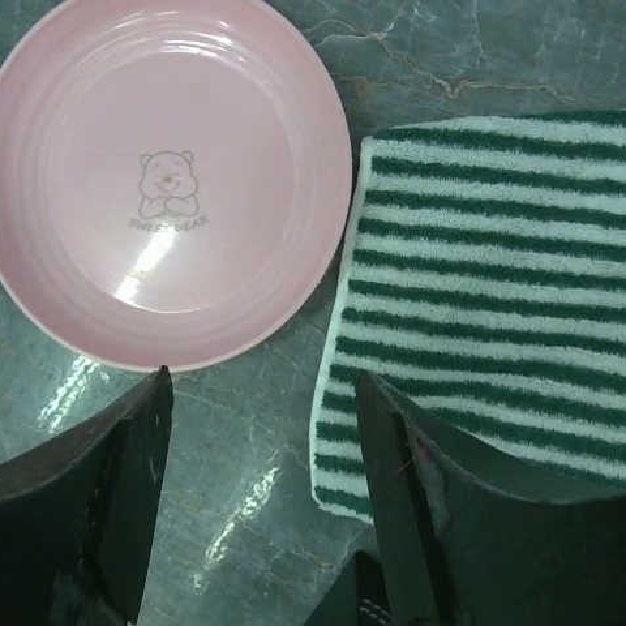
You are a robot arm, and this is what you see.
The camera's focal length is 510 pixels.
Prompt: Suppose the arm on whichever side of the frame is closer handles the green-striped towel at <514, 281>. Is that the right-side arm?
Response: yes

Prompt: If the camera swivels sideways, in which direction, left or right, does the plate at <161, 183> get centred before it is lost?
Response: left

